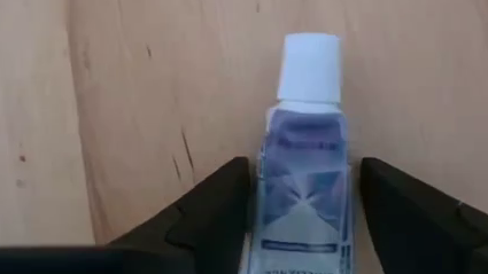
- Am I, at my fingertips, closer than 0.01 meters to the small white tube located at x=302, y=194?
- Nope.
